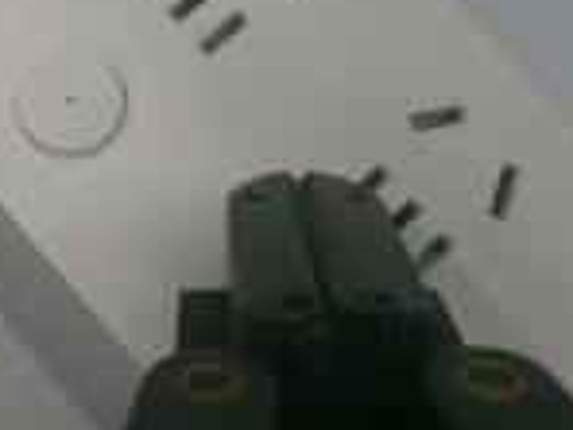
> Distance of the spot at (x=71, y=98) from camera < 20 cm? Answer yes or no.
Yes.
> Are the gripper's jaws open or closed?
Closed, or very nearly so.
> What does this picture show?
A dark gripper with its two jaws together is seen over a pale surface that has a round white disc and several small dark slot-like marks.
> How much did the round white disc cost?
The photo can't tell me what the disc cost.
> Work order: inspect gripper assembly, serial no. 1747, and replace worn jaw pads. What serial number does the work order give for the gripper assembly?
The work order gives the serial number as 1747.
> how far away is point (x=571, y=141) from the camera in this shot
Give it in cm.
12.1 cm.
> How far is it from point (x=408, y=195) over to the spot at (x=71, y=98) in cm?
4.8 cm.
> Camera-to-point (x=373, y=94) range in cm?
11.8 cm.
